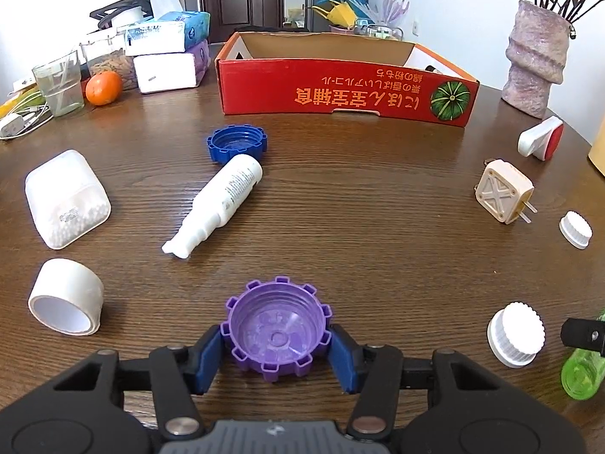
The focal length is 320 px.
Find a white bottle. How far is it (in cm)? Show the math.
Position in the image: (227, 190)
Endpoints: (196, 195), (228, 220)
Size in pixels = sqrt((228 - 196)^2 + (220 - 195)^2) = 41 px
True size ≈ 2.8 cm
Distance = focal length * true size / size in pixels = 320 * 2.8 / 41 = 21.9 cm
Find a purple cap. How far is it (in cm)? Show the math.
Position in the image: (274, 328)
Endpoints: (270, 281), (285, 374)
Size in pixels = sqrt((285 - 270)^2 + (374 - 281)^2) = 94 px
True size ≈ 4.7 cm
Distance = focal length * true size / size in pixels = 320 * 4.7 / 94 = 16.0 cm
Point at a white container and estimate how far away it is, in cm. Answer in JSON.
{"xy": [68, 201], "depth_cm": 20.8}
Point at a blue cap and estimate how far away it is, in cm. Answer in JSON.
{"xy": [232, 140], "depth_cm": 29.4}
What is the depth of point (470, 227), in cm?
23.0
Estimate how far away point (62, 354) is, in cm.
15.9
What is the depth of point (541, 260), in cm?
20.4
